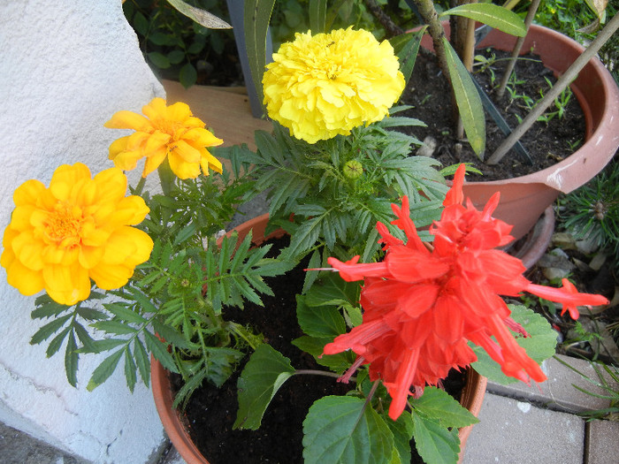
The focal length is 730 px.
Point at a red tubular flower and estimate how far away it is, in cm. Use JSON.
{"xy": [443, 300], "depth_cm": 32.0}
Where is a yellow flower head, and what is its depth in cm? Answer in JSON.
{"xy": [332, 82], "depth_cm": 39.4}
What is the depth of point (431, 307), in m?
0.325
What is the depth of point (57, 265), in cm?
34.1
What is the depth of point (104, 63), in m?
0.433
